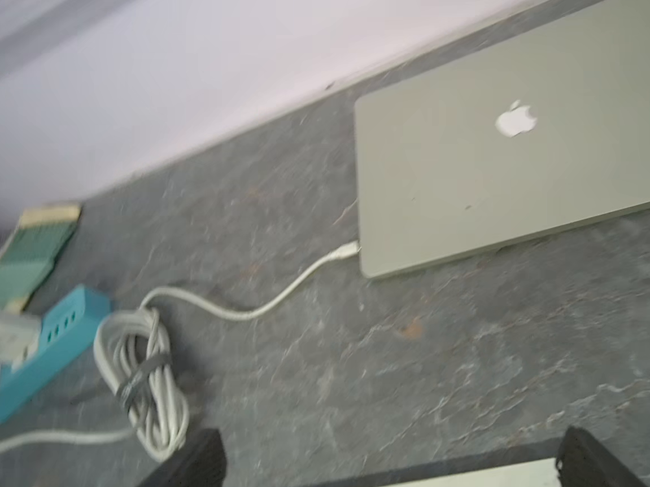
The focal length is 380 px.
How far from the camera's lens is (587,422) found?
0.201 meters

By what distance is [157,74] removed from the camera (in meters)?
0.493

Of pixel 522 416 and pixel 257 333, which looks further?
pixel 257 333

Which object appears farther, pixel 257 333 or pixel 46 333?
pixel 46 333

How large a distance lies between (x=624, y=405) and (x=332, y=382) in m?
0.194

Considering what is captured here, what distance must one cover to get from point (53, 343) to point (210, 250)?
0.606 feet

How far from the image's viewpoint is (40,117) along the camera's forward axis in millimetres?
552

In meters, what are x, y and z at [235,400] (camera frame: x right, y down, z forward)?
(-0.072, 0.123, 0.336)

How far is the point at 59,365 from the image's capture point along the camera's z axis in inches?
18.54

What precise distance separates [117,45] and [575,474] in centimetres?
54.7

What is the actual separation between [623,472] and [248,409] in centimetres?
29.4

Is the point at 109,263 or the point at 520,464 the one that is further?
the point at 109,263

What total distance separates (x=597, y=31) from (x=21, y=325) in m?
0.644

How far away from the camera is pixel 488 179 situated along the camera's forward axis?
0.297 metres

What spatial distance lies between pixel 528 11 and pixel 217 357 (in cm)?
45.8

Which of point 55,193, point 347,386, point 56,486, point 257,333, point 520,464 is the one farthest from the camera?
point 55,193

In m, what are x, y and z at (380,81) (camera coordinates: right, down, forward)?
(0.069, -0.181, 0.447)

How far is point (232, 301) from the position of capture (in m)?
0.393

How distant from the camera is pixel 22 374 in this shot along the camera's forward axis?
460mm

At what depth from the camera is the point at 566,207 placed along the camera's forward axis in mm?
251

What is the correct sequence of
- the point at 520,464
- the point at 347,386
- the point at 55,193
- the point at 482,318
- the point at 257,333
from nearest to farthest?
the point at 520,464, the point at 482,318, the point at 347,386, the point at 257,333, the point at 55,193

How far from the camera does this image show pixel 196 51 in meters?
0.466

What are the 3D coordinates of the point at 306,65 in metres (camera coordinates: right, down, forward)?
(-0.018, -0.199, 0.463)
